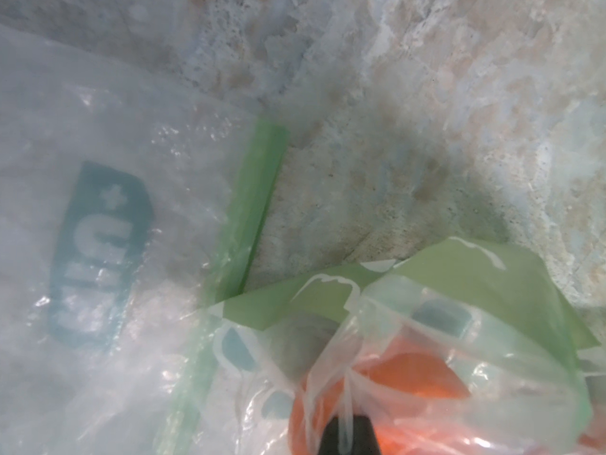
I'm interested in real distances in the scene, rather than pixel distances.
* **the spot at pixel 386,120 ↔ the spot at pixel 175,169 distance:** 79 millimeters
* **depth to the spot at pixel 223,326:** 135 millimeters
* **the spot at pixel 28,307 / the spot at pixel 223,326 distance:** 71 millimeters
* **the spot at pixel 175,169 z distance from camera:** 124 millimeters
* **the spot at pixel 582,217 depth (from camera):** 130 millimeters
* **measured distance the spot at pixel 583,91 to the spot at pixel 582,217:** 51 millimeters
